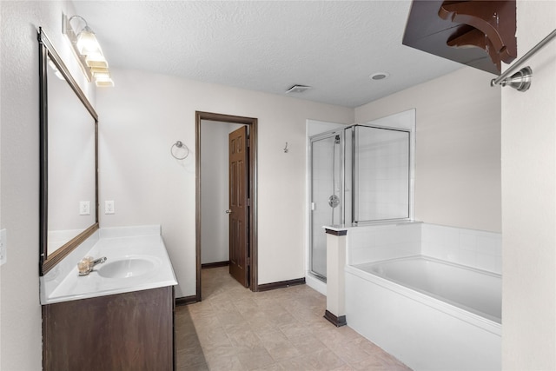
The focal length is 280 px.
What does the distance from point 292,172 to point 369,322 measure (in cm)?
193

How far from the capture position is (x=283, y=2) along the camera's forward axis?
1.79 metres

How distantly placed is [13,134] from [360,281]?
2414 mm

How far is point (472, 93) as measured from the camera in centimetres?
265

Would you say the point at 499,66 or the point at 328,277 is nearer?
the point at 499,66

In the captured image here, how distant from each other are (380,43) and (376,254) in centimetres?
189

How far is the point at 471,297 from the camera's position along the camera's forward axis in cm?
257

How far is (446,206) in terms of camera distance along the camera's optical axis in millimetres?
2900

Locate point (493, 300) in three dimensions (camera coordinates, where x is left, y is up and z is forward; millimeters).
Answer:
(-1834, -978, 2410)

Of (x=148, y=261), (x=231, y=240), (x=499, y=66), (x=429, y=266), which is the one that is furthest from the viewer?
(x=231, y=240)

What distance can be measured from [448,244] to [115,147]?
3.44 metres

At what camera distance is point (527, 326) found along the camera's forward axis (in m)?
0.65

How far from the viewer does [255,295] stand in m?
3.30

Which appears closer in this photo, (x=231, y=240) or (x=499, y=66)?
(x=499, y=66)

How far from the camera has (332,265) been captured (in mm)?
2666

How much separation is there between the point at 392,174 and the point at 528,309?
9.66ft

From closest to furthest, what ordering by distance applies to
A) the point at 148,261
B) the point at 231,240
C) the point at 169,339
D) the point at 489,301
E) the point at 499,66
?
1. the point at 499,66
2. the point at 169,339
3. the point at 148,261
4. the point at 489,301
5. the point at 231,240

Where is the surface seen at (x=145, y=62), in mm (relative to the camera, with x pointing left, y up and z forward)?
(1236, 1143, 2637)

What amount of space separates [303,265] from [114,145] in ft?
8.54

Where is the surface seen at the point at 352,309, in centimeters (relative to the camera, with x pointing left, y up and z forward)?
(-67, -111, 253)

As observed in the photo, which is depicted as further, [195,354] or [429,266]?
[429,266]

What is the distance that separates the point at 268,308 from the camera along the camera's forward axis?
9.77ft

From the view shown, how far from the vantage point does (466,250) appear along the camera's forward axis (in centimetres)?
271
